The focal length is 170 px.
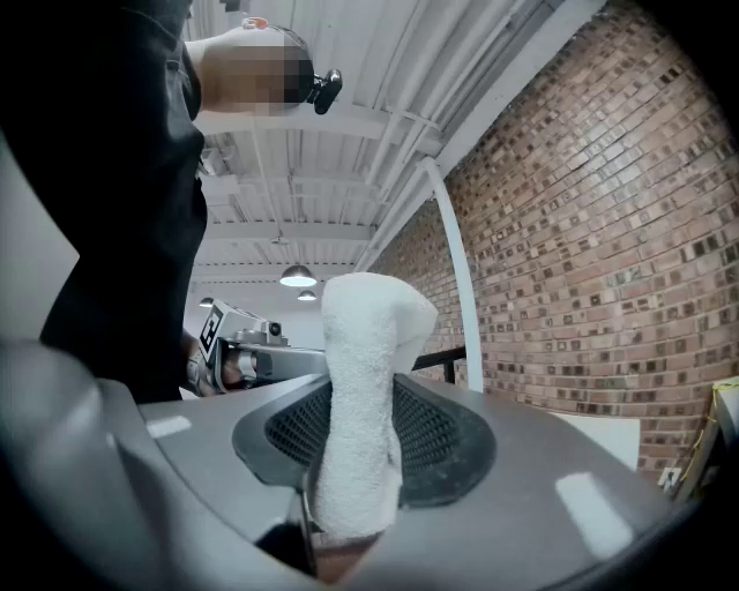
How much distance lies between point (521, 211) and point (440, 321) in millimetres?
1059

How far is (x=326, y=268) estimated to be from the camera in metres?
4.545

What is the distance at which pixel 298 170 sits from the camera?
5.339 feet

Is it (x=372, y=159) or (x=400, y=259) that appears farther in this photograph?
(x=400, y=259)

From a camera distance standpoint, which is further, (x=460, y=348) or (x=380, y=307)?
(x=460, y=348)

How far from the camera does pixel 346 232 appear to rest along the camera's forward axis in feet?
9.379

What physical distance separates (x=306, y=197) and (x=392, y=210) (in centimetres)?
122.6

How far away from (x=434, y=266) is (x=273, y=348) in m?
1.590

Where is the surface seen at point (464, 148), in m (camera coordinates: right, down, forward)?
(0.719, -1.091, 1.000)

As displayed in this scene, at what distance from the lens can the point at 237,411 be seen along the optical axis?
0.050 m

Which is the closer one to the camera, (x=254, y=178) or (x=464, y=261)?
(x=464, y=261)

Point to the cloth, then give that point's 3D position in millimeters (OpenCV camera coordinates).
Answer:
(359,394), at (-6, 60, 94)

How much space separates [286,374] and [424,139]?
1803mm

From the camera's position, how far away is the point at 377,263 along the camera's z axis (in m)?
3.045

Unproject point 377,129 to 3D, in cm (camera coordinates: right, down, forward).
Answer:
(5.6, -130.1, 109.6)

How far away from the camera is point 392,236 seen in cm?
237.8

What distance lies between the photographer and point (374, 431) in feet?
0.292

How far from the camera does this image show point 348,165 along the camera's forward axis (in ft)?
5.661
